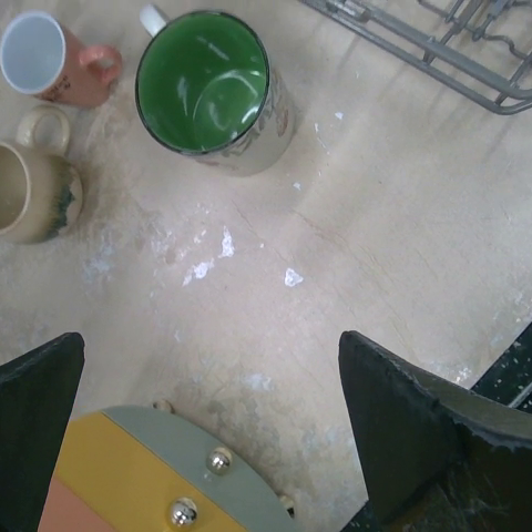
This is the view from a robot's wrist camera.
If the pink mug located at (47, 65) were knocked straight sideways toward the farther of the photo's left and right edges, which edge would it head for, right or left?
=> Right
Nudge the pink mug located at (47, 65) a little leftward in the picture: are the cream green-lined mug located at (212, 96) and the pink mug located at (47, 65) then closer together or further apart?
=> Further apart
